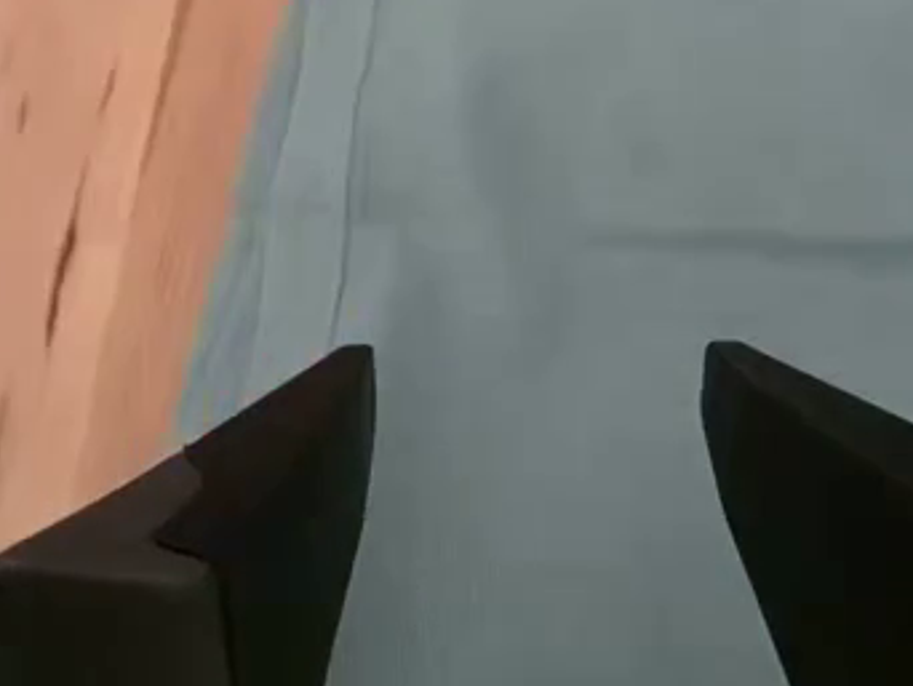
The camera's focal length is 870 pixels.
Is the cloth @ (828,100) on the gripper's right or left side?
right
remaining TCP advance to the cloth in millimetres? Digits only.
87
